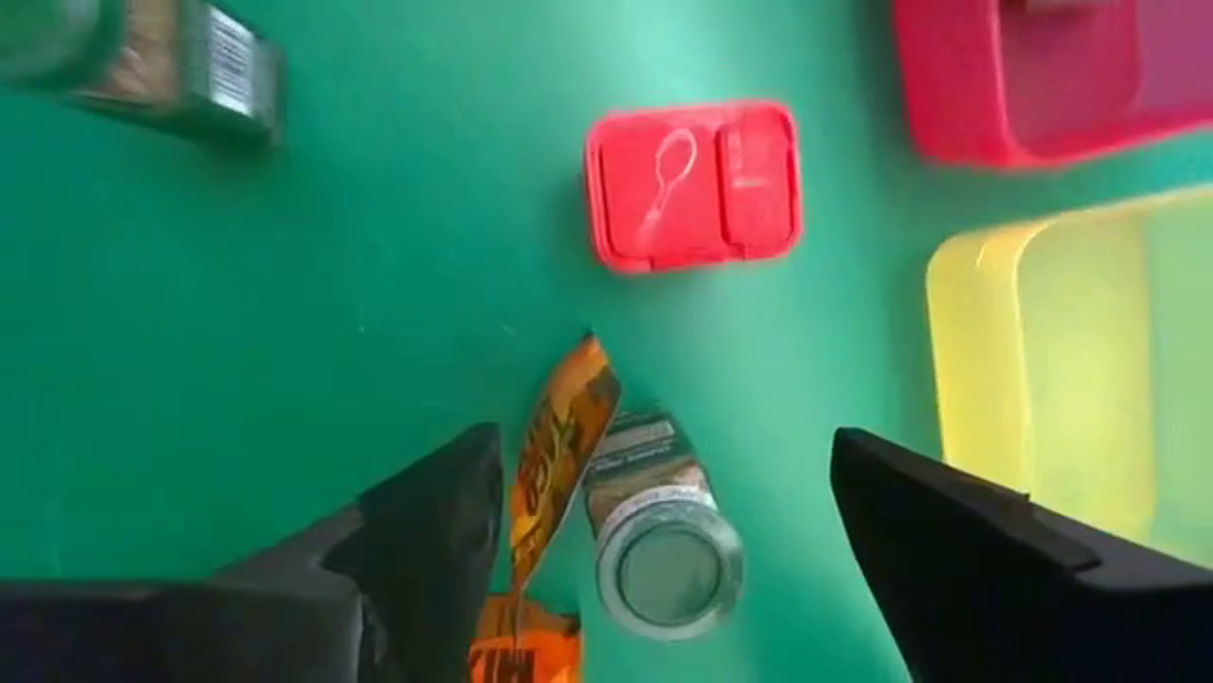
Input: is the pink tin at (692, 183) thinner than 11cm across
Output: Yep.
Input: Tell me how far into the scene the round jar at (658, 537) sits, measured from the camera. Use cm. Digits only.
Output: 17.7
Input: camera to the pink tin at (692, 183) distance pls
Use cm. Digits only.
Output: 18.9
